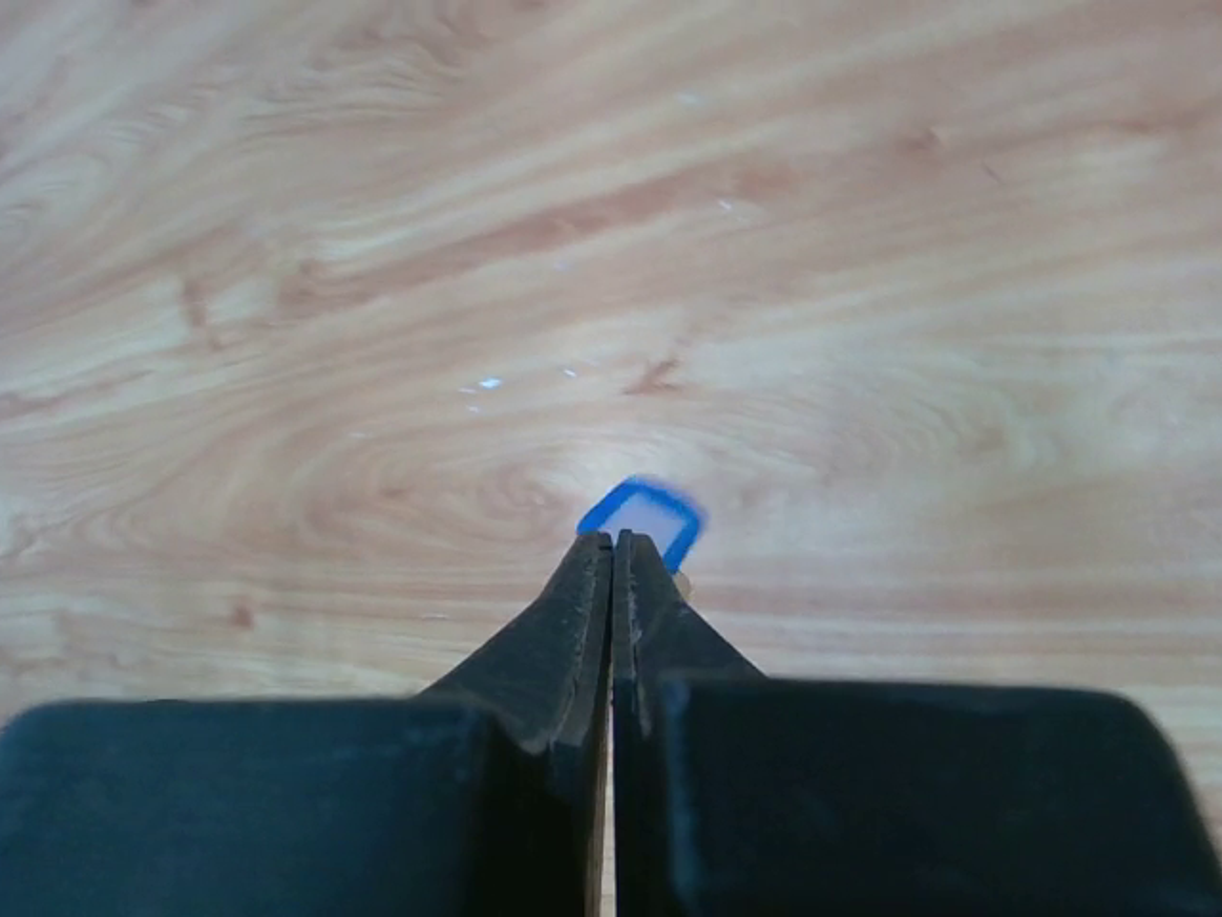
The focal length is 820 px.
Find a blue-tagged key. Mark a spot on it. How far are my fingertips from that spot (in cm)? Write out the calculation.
Where the fingertips would meet: pixel (579, 553), depth ≈ 14.9 cm
Blue-tagged key: pixel (646, 507), depth ≈ 28.8 cm
Ahead = object depth - fingertip depth = 28.8 - 14.9 = 13.9 cm
Right of the fingertips ≈ 1.8 cm
Down from the fingertips ≈ 0.1 cm
Total distance = √(ahead² + right² + down²) = √(13.9² + 1.8² + 0.1²) = 14.0 cm
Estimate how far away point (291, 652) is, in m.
0.392
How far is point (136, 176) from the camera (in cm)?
45.6
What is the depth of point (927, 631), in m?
0.241
